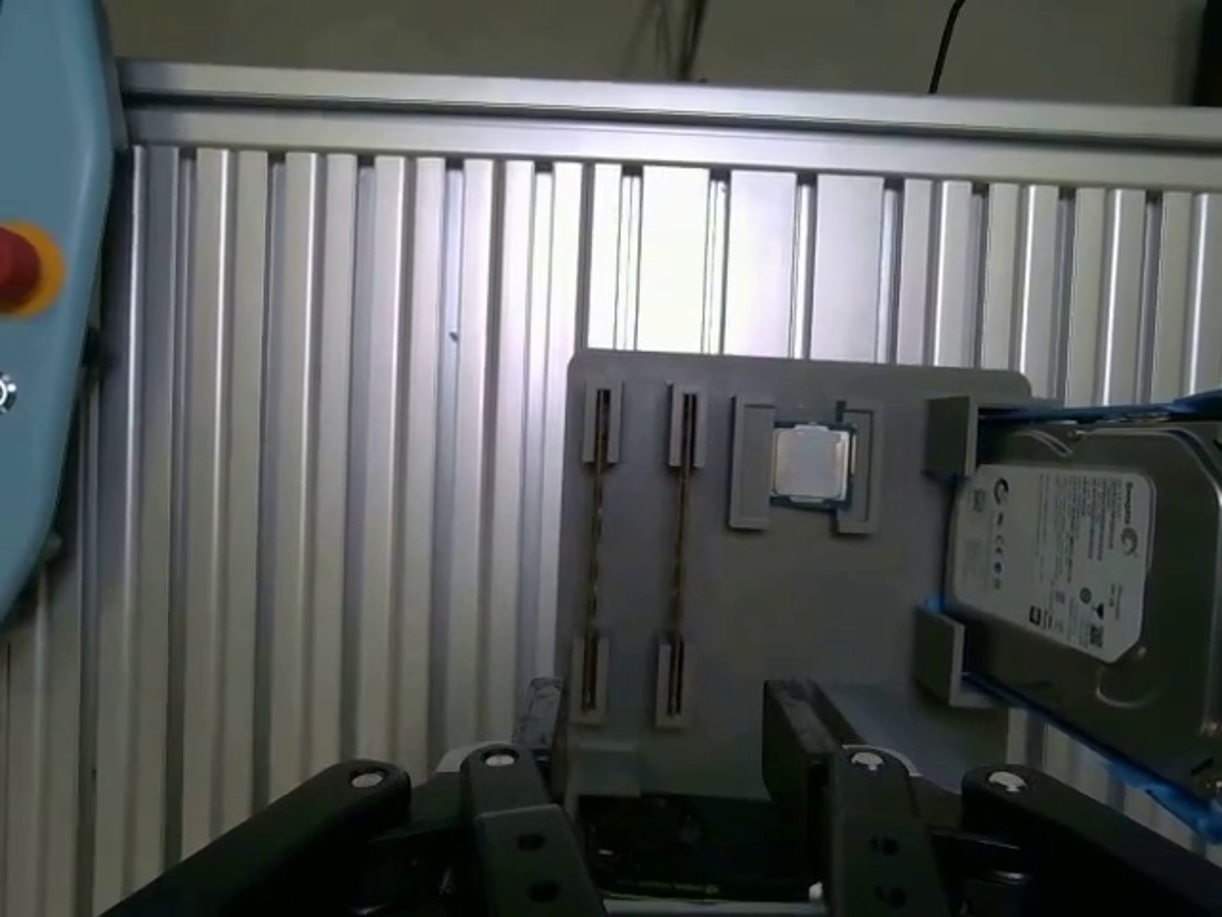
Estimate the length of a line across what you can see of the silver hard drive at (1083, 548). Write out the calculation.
Physical span ≈ 9.8 cm
Edge pixels: (1083, 426), (1083, 732)
Apparent span = 732 − 426 = 306 px
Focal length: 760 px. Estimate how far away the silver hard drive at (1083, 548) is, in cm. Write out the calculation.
Depth = focal length × physical span ÷ apparent span = 760 × 9.8 ÷ 306 = 24.3 cm
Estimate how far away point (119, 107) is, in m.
0.309
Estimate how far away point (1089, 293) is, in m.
0.338
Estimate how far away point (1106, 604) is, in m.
0.230
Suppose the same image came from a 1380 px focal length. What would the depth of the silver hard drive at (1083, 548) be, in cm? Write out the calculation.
Depth = focal length × physical span ÷ apparent span = 1380 × 9.8 ÷ 306 = 44.2 cm
